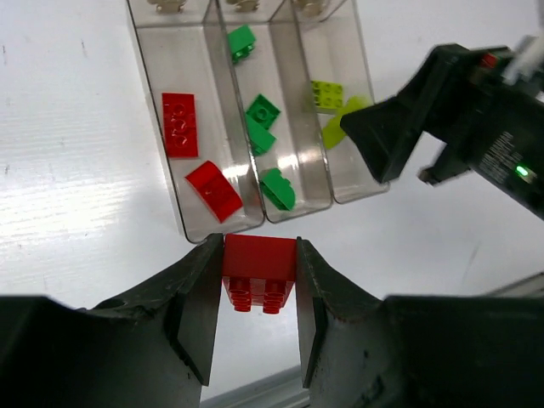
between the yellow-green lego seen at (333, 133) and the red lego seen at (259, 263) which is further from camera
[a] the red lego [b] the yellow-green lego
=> b
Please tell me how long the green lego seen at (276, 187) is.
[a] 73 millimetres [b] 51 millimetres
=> b
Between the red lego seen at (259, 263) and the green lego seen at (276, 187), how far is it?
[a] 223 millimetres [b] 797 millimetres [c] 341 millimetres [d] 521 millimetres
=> a
